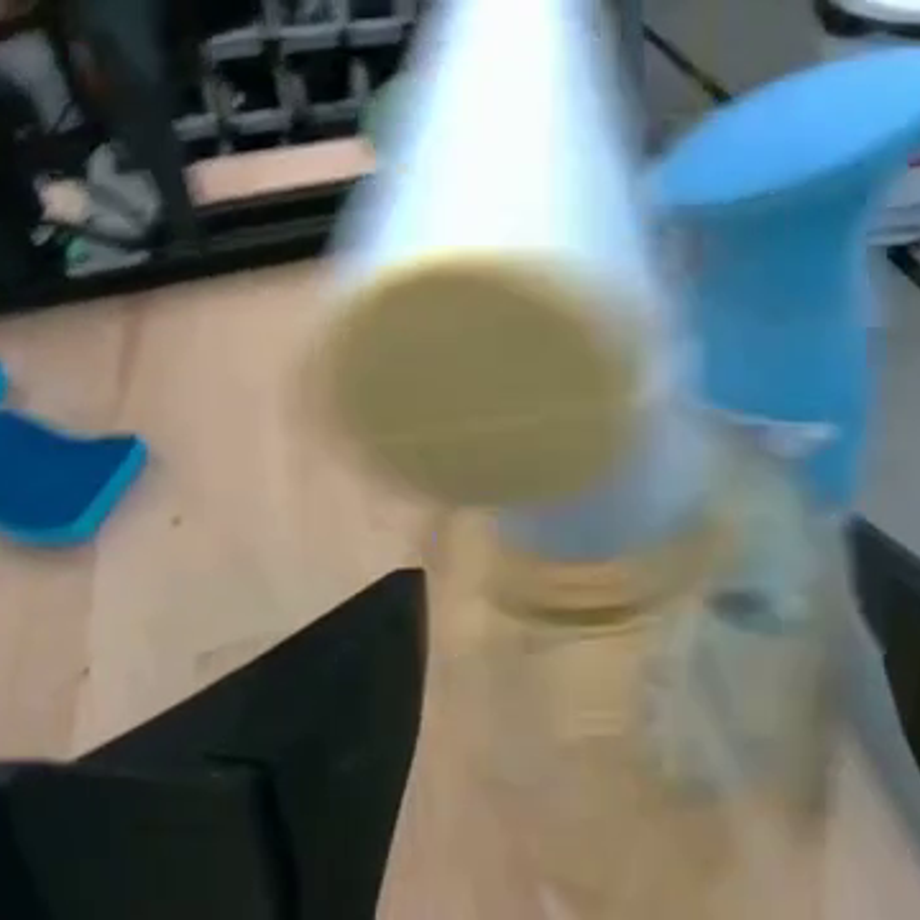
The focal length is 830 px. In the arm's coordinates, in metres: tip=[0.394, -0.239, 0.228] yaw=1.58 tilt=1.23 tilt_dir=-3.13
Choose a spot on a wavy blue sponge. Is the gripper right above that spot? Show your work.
Wavy blue sponge: pixel (31, 481)
Spot straight below the gripper: below the picture
Offset right in the picture ~ -0.292 m
Offset up in the picture ~ 0.240 m
Picture right, in the arm's axes = (cos(yaw), sin(yaw)) = (cos(1.58), sin(1.58)) = (-0.009, 1.000)
Picture up, in the arm's axes = (-sin(yaw), cos(yaw)) = (-1.000, -0.009)
Move = offset right * picture right + offset up * picture up = -0.292 * (-0.009, 1.000) + 0.240 * (-1.000, -0.009) = (-0.237, -0.294) m
New position = tip + move = (0.394, -0.239) + (-0.237, -0.294) = (0.157, -0.533) m
Length of the move = sqrt((-0.237)**2 + (-0.294)**2) = 0.378 m
Lined up (within 0.02 m)? 0.378 >= 0.02, so no
